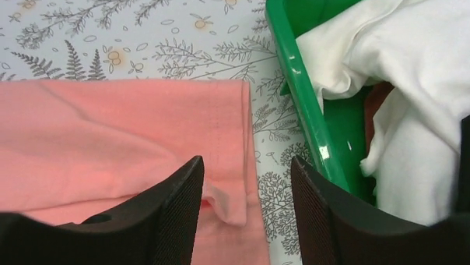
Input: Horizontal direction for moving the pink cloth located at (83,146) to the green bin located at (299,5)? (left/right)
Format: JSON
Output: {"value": "right"}
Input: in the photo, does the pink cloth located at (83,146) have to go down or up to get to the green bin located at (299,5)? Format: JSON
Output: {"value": "up"}
